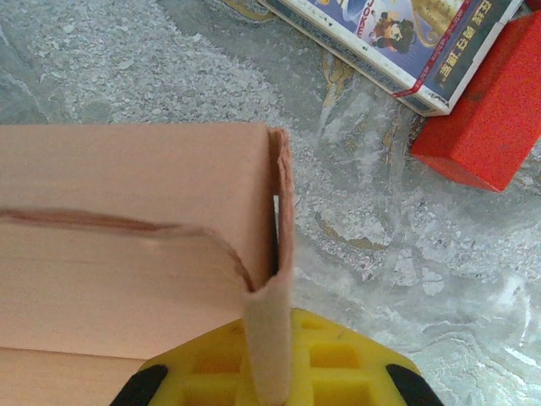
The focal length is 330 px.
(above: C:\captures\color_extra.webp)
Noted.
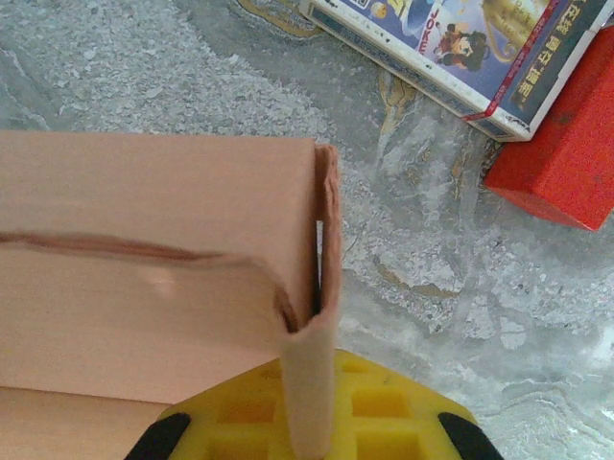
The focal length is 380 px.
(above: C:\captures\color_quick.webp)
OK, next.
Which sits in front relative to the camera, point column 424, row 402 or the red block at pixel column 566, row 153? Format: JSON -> {"value": "point column 424, row 402"}
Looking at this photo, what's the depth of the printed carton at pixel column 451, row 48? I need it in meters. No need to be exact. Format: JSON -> {"value_m": 0.12}
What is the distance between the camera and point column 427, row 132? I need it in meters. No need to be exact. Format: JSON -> {"value_m": 0.14}
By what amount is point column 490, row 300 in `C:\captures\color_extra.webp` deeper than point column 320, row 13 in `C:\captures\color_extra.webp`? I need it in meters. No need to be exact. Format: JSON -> {"value_m": 0.06}
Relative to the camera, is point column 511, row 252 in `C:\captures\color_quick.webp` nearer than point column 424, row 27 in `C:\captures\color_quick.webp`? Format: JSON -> {"value": false}
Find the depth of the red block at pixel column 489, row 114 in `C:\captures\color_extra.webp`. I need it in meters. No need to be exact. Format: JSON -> {"value_m": 0.12}
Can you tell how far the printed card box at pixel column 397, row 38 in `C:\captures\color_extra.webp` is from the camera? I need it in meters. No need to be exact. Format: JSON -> {"value_m": 0.12}
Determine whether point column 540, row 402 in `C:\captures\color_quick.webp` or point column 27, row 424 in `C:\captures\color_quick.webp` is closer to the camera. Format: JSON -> {"value": "point column 27, row 424 in `C:\\captures\\color_quick.webp`"}
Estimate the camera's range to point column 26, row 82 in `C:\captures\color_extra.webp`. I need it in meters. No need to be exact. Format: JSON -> {"value_m": 0.12}
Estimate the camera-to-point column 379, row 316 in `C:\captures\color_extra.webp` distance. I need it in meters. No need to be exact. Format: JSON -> {"value_m": 0.17}
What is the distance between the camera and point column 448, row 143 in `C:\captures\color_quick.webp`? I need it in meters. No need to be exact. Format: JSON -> {"value_m": 0.14}
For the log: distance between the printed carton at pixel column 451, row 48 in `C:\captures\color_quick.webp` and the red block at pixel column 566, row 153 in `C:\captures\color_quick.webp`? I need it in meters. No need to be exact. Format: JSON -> {"value_m": 0.05}
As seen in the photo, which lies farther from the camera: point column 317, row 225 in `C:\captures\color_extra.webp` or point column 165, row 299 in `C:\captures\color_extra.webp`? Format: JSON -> {"value": "point column 317, row 225 in `C:\\captures\\color_extra.webp`"}
